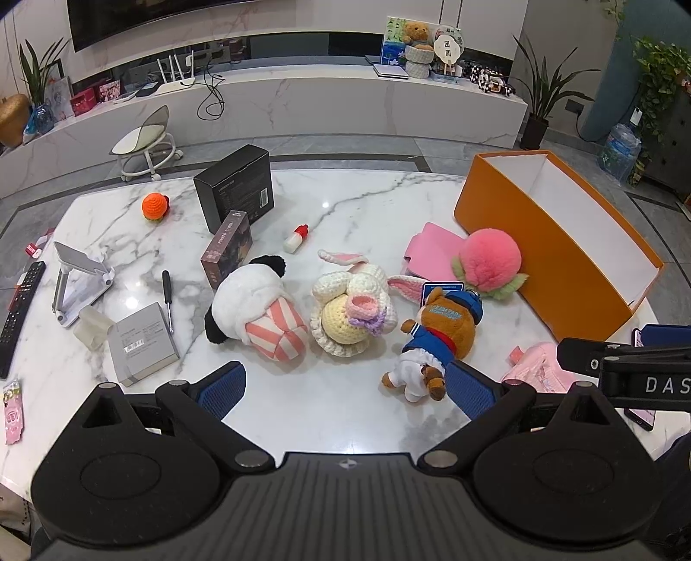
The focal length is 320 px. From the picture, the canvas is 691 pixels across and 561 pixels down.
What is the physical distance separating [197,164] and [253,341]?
1261mm

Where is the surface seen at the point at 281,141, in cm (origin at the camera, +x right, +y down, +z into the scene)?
(-31.0, -67.8, 136.1)

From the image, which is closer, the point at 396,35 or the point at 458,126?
the point at 396,35

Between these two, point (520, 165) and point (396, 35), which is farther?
point (396, 35)

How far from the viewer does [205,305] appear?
367 millimetres

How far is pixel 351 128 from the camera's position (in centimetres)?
141.2

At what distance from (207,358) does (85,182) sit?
5.342 ft

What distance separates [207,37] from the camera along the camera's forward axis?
110.6 centimetres

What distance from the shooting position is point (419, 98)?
130.0cm

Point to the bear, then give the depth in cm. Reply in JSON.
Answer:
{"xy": [445, 328], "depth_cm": 31.0}

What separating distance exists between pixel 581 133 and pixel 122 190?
2553mm

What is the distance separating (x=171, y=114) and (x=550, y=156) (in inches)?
59.29

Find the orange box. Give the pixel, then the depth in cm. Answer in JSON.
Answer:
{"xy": [539, 246], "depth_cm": 35.0}

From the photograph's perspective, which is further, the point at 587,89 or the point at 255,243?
the point at 587,89

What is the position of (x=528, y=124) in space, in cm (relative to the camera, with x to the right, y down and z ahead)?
(101.6, -92.8, 145.4)

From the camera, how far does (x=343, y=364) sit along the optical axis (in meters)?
0.34

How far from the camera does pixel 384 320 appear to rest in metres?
0.30

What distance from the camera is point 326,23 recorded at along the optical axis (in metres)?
1.15

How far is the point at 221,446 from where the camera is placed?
63 millimetres
